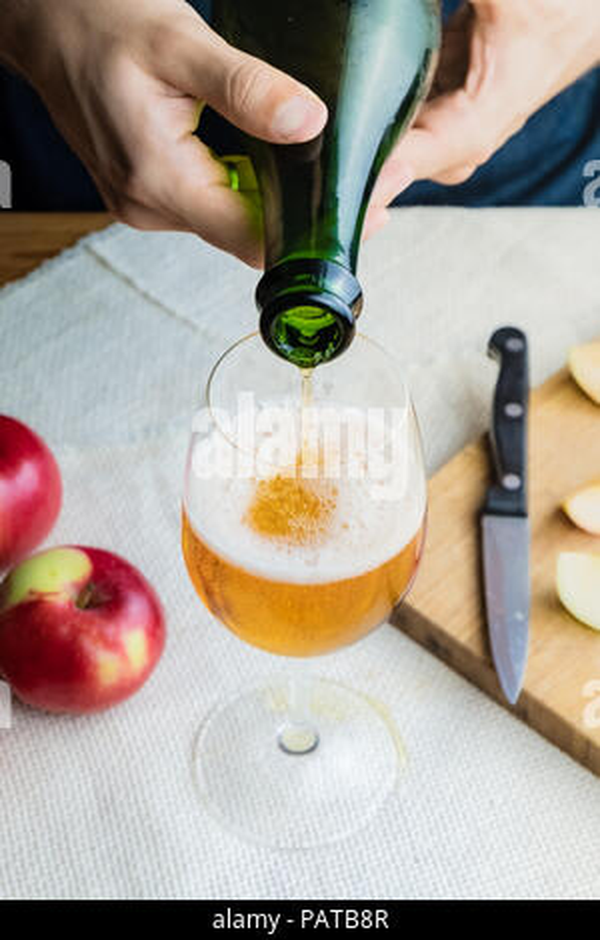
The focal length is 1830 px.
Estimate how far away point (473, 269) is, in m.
0.866
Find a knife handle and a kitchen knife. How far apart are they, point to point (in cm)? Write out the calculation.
Knife handle: at (511, 425), depth ≈ 76.3 cm
Kitchen knife: at (507, 515), depth ≈ 73.3 cm
Gap across the image ≈ 3.7 cm
Depth gap = 76.3 − 73.3 = 3.0 cm
Total distance = √(gap across the image² + depth gap²) = √(3.7² + 3.0²) = 4.8 cm
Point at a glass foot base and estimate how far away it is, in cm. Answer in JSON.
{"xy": [297, 765], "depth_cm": 70.2}
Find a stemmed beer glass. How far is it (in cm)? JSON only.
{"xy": [303, 579], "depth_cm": 60.4}
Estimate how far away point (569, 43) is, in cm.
79.6
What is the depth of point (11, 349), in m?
0.822
